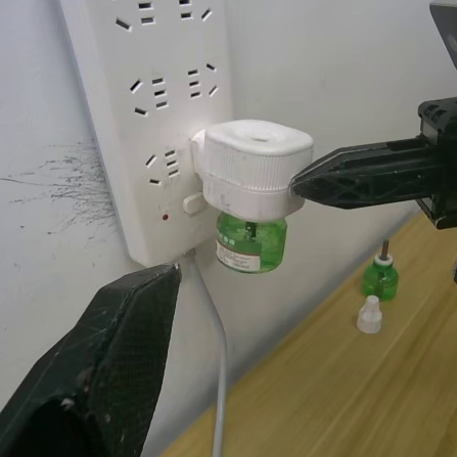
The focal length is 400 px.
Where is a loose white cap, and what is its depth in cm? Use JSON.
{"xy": [370, 315], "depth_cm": 38.4}
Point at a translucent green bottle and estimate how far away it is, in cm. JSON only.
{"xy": [250, 240], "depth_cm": 21.2}
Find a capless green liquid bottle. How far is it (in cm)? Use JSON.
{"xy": [378, 281], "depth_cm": 42.3}
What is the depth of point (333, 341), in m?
0.380
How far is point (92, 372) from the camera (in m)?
0.060
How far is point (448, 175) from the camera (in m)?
0.196
